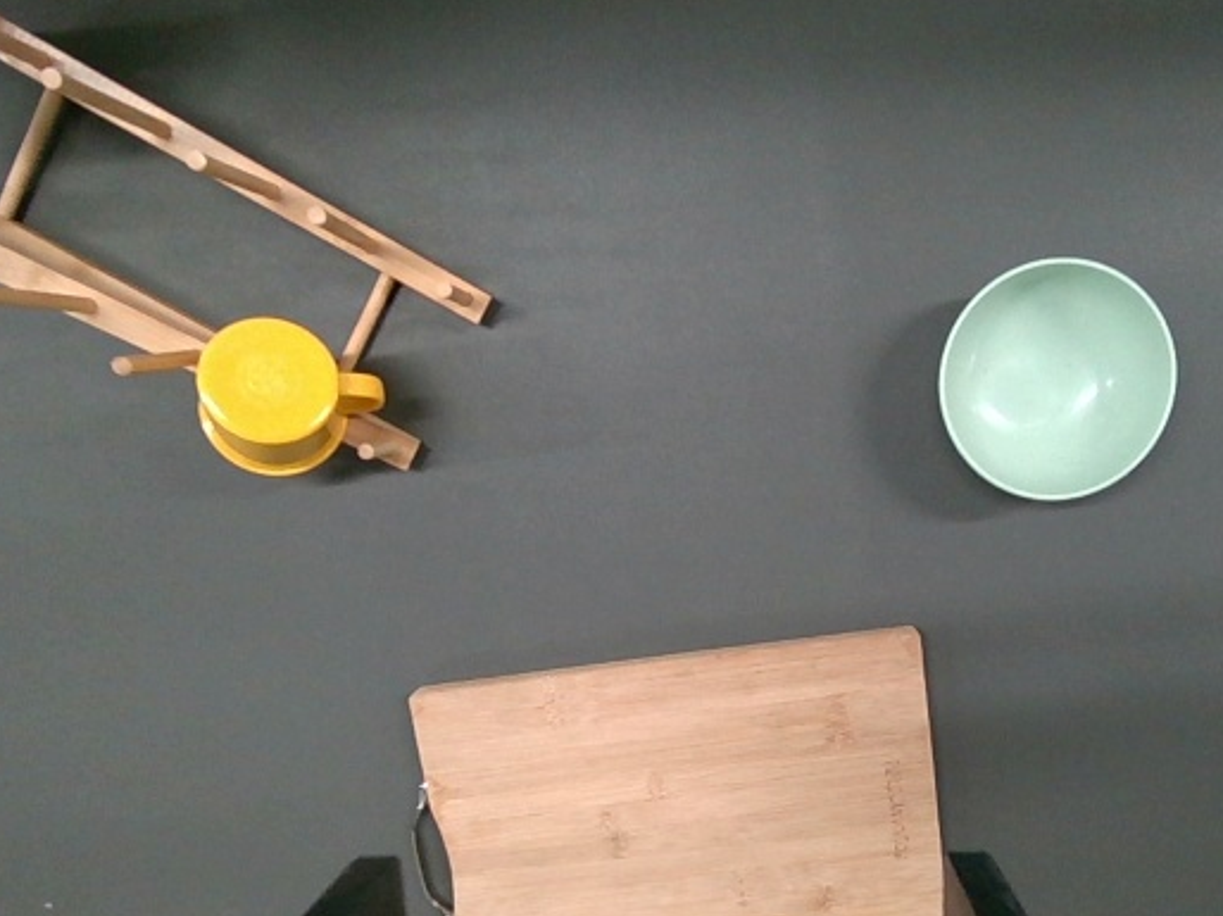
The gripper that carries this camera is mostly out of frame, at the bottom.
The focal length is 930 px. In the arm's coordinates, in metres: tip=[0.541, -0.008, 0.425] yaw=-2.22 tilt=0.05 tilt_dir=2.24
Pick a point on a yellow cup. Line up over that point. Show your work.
Yellow cup: at (277, 398)
Going straight down, the gripper lands at: (729, 567)
Error right in the picture: about -0.227 m
Error up in the picture: about 0.107 m
Picture right, in the arm's axes = (cos(yaw), sin(yaw)) = (cos(-2.22), sin(-2.22)) = (-0.605, -0.797)
Picture up, in the arm's axes = (-sin(yaw), cos(yaw)) = (0.797, -0.605)
Move = error right * picture right + error up * picture up = -0.227 * (-0.605, -0.797) + 0.107 * (0.797, -0.605) = (0.223, 0.116) m
New position = tip + move = (0.541, -0.008) + (0.223, 0.116) = (0.764, 0.108) m
Length of the move = sqrt(0.223^2 + 0.116^2) = 0.251 m
Lined up before moving (within 0.02 m)? 0.251 >= 0.02, so no
